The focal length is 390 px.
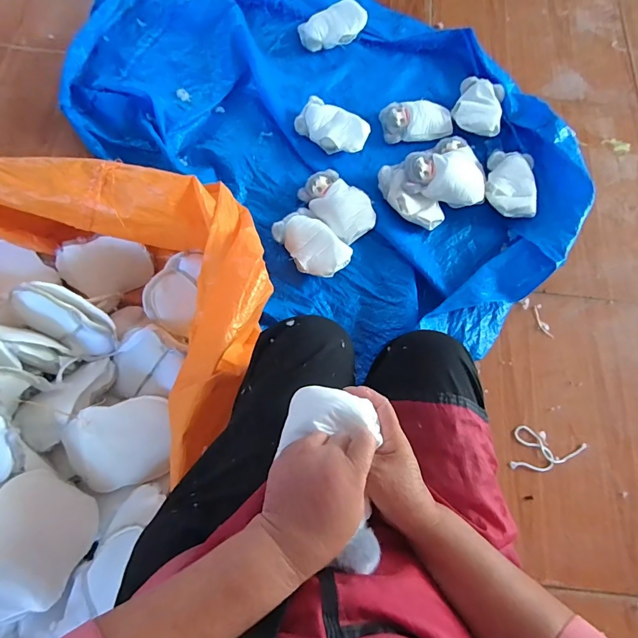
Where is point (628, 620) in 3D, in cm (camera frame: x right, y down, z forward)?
(56.8, 55.2, 70.8)

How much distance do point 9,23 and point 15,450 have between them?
4.075 ft

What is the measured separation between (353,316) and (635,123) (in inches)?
37.76

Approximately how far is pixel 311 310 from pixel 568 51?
41.94 inches

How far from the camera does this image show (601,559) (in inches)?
28.97

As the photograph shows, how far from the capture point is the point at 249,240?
67.0 cm

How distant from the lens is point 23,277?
0.786 m

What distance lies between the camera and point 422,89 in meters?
1.054

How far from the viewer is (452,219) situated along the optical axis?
924mm

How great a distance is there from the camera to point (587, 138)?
40.00 inches

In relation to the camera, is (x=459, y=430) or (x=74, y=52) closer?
(x=459, y=430)

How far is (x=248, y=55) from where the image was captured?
40.22 inches

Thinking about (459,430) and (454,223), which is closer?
(459,430)

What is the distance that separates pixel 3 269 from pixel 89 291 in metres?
0.156

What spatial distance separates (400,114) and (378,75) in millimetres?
192

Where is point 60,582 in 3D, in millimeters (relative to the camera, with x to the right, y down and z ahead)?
(-345, 351, 514)

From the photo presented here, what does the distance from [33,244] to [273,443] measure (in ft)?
2.139

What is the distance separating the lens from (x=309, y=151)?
3.208 feet

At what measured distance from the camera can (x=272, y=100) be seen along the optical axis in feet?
3.250

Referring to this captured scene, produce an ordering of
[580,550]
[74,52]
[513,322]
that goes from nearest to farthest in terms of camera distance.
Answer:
[580,550] → [513,322] → [74,52]

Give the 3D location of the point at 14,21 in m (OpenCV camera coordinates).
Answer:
(-0.862, -0.841, 1.091)

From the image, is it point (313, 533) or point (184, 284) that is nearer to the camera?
point (313, 533)

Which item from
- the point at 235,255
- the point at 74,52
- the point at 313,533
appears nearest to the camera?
the point at 313,533
